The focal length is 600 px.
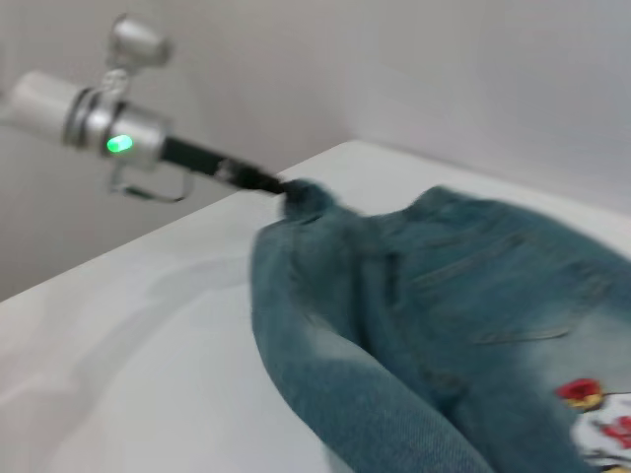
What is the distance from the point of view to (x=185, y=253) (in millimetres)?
754

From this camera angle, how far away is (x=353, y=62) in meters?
0.778

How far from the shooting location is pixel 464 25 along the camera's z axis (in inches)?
23.41

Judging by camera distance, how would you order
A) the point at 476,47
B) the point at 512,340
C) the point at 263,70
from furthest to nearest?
the point at 263,70
the point at 476,47
the point at 512,340

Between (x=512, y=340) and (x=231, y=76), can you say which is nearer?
(x=512, y=340)

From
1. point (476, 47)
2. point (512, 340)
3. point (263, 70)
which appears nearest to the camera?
point (512, 340)

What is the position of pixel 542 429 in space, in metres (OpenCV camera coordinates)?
(0.133, 0.116, 0.364)

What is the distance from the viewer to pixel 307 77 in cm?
89.1

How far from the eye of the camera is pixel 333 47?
2.612ft

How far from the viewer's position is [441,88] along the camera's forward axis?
0.667 meters

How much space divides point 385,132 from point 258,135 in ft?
1.268

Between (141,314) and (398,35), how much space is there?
42.3 centimetres

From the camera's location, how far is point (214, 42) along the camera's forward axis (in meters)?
1.080

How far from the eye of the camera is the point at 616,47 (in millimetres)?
469

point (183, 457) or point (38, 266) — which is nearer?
point (183, 457)

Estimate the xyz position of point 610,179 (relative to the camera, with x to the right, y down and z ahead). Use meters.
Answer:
(0.256, -0.051, 0.534)

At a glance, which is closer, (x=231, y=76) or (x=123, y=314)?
(x=123, y=314)

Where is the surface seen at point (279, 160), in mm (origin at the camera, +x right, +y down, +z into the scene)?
(-80, -145, 1111)

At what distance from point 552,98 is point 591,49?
6.4cm

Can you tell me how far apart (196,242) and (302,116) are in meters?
0.305

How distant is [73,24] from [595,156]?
3.065ft

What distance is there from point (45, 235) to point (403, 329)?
0.941 metres

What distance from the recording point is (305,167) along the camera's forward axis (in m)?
0.900
